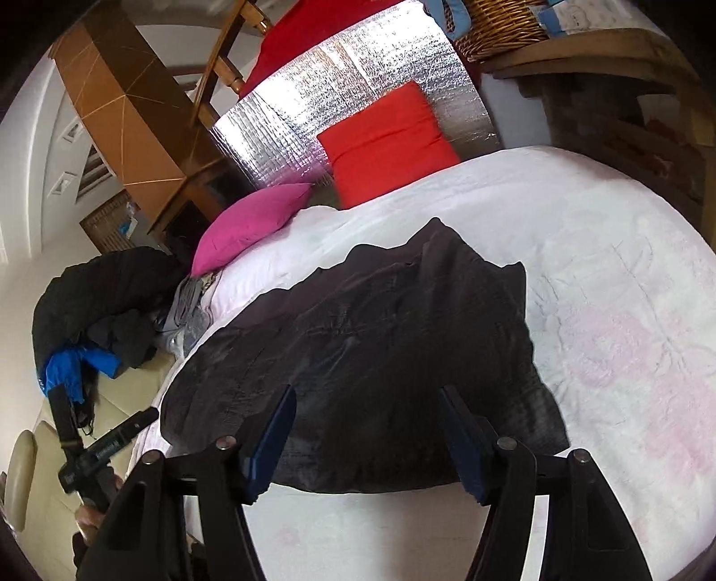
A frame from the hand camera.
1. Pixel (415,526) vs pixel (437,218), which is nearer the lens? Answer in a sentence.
Of pixel (415,526) and pixel (437,218), the one in front from the camera's view is pixel (415,526).
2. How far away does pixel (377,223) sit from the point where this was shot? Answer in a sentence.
Pixel (377,223) appears at a camera distance of 566 mm.
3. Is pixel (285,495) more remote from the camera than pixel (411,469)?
Yes.
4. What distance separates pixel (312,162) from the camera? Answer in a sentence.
The camera depth at pixel (312,162) is 976 mm.
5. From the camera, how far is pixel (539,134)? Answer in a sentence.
Pixel (539,134) has a depth from the camera of 712 mm.
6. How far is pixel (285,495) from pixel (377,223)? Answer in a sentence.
Going straight from pixel (285,495) to pixel (377,223) covers 520 mm.
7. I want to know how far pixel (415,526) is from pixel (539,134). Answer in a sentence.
Between pixel (415,526) and pixel (539,134), the distance is 1191 mm.
